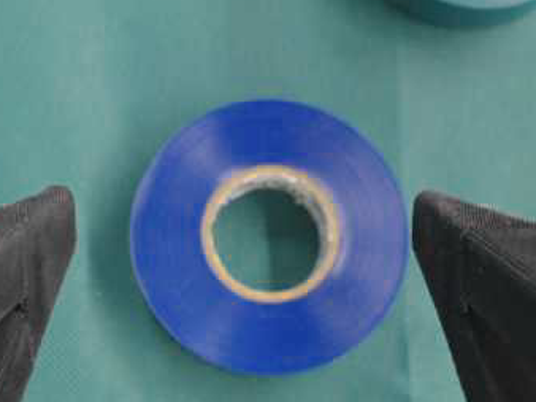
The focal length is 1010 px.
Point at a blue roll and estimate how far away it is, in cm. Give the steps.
Position in the image: (248, 146)
Edge pixels: (171, 139), (365, 334)
Apparent span = sqrt((365 - 171)**2 + (334 - 139)**2) = 275 px
Physical span ~ 7.2 cm
Depth = focal length * physical span / apparent span = 1010 * 7.2 / 275 = 26.4 cm
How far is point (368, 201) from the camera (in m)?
0.269
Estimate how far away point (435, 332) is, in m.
0.280
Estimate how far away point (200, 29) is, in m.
0.297
